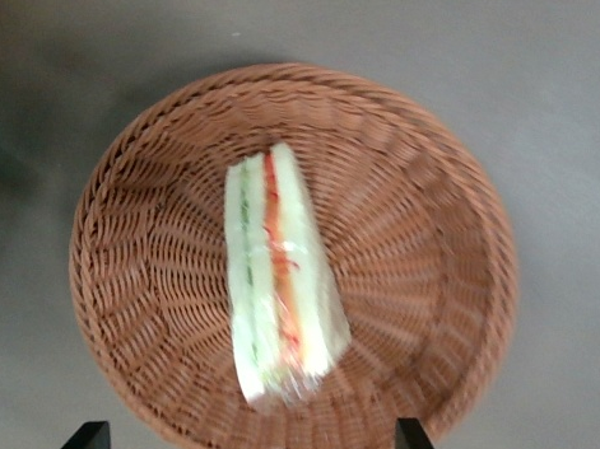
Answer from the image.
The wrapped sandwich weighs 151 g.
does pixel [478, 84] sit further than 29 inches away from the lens no
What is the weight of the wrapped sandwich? 151 g
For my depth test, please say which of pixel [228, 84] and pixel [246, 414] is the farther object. I think pixel [246, 414].
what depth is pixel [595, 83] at Close to 12.5 inches.
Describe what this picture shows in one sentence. A wrapped sandwich on white bread with red and green fillings lies in a round brown woven basket on a plain grey surface, with two dark gripper tips at the bottom edge.
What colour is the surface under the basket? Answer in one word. Grey
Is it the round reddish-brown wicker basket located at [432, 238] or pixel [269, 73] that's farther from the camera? I'd go with the round reddish-brown wicker basket located at [432, 238].
